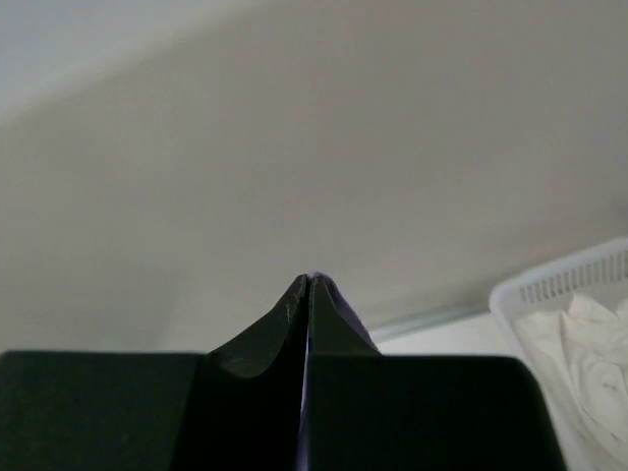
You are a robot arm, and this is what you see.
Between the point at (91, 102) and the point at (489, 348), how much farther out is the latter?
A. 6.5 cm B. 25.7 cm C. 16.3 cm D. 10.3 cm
B
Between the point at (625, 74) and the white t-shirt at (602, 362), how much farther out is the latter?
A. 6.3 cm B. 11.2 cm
B
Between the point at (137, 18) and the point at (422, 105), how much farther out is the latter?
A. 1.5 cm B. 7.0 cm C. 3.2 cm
B
